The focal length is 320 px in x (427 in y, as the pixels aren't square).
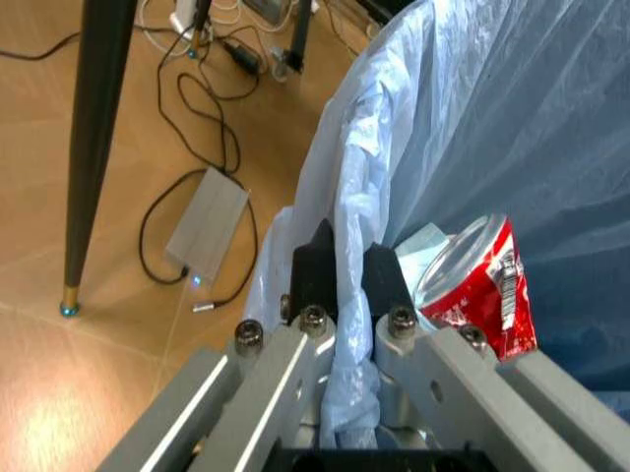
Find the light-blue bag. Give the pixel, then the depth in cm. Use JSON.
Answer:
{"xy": [492, 117], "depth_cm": 18.0}

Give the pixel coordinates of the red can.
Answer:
(481,291)

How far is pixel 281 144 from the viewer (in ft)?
3.863

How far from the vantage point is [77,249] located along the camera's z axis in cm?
54.2

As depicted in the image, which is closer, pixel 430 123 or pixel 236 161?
pixel 430 123

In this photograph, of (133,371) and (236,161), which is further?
(236,161)

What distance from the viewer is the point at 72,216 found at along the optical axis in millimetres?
491

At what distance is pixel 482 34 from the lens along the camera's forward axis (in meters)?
0.157

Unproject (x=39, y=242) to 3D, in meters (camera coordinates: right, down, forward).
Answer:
(-0.605, 0.006, 0.700)

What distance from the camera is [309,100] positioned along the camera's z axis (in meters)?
1.362

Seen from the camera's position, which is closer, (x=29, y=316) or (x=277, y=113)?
(x=29, y=316)

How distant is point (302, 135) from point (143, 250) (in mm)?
681

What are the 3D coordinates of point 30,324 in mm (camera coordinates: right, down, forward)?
(-571, 129, 638)

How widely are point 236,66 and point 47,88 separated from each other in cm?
59.5

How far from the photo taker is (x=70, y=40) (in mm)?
925

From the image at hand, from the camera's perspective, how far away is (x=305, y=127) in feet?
4.207

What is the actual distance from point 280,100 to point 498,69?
117.6cm

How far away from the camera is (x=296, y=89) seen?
1348 millimetres

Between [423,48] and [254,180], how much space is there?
94.3cm
